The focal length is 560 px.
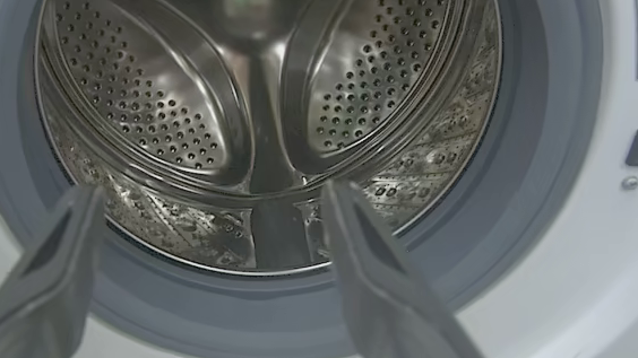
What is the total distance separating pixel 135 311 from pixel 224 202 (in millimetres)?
390

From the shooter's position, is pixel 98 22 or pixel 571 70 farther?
pixel 98 22

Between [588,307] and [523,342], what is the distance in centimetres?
4.7

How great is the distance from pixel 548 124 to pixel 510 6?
70mm

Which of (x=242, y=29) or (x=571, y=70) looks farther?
(x=242, y=29)

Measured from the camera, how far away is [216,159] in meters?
0.73

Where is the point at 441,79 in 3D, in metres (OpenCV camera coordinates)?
(0.143, -0.120, 0.700)

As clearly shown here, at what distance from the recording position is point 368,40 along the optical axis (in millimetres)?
686

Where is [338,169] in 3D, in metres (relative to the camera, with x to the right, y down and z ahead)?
(0.023, -0.012, 0.747)

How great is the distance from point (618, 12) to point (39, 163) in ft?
1.07

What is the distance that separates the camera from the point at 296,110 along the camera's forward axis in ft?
2.33

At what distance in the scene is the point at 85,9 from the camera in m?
0.62

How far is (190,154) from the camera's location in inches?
28.33

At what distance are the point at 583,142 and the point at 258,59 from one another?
416 mm

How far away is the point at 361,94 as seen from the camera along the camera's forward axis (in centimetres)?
71.6

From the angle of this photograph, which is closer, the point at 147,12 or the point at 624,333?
the point at 624,333

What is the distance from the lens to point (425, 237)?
407mm

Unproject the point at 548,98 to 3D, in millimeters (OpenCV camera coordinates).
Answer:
(120, -43, 319)

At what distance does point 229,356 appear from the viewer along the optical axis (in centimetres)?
37.8

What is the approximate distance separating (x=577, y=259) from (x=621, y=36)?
139 millimetres

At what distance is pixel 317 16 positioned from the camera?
65.9cm
